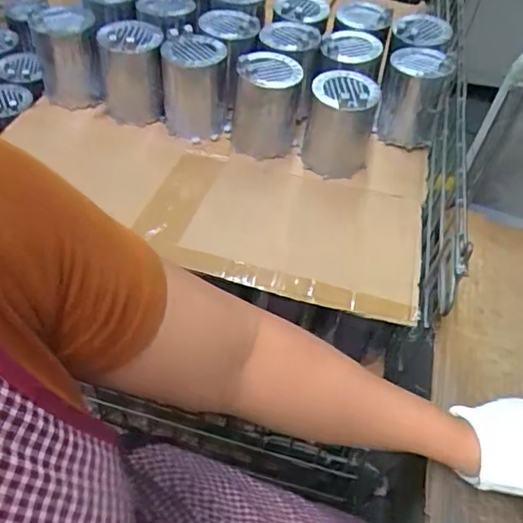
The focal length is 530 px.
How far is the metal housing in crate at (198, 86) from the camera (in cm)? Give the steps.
Endpoints: (194, 33), (194, 141)
True size ≈ 15.4 cm
Size in the image = 141 - 33 = 108 px
Depth = focal length * true size / size in the image = 530 * 15.4 / 108 = 75.6 cm
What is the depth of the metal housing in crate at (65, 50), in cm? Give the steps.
Endpoints: (60, 6), (71, 109)
True size ≈ 14.9 cm
Size in the image = sqrt((71 - 60)^2 + (109 - 6)^2) = 104 px
Depth = focal length * true size / size in the image = 530 * 14.9 / 104 = 75.9 cm
